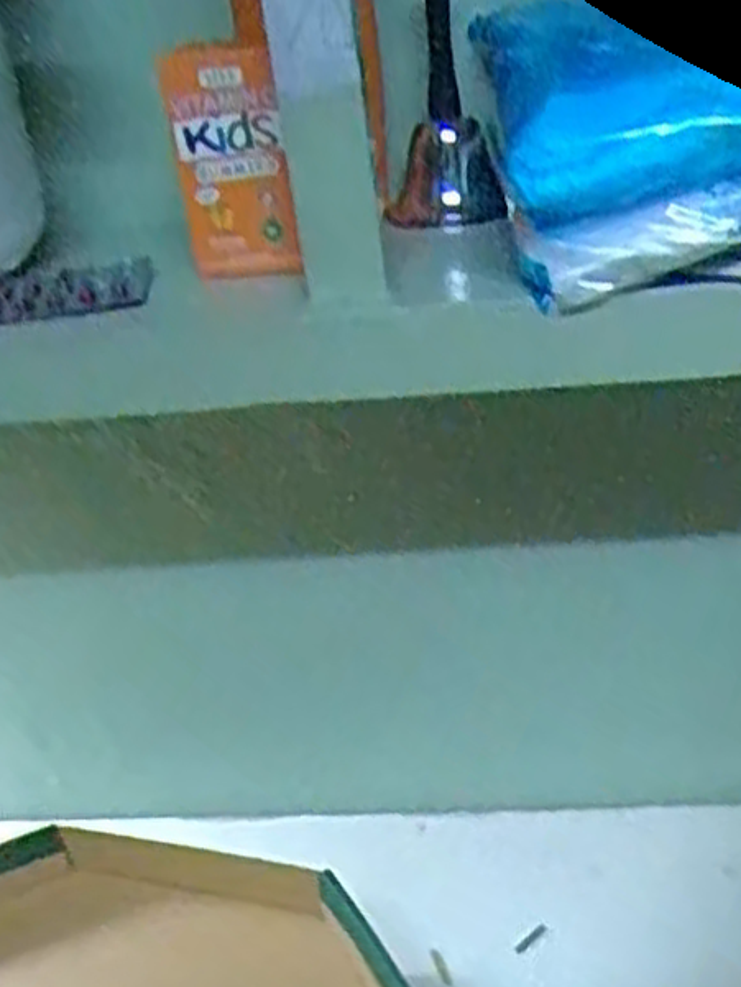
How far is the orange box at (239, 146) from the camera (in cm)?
58.5
